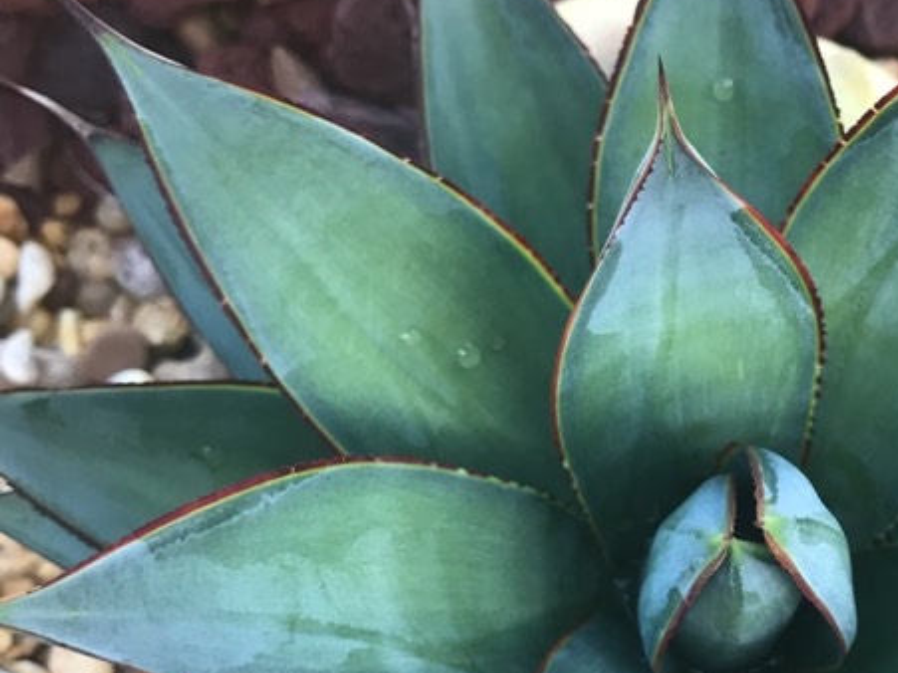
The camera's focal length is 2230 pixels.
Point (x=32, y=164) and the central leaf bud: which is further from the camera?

point (x=32, y=164)

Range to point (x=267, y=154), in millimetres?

522

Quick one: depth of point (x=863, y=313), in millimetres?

553

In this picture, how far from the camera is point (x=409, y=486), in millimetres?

514

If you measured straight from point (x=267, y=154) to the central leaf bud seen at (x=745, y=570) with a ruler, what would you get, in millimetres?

149

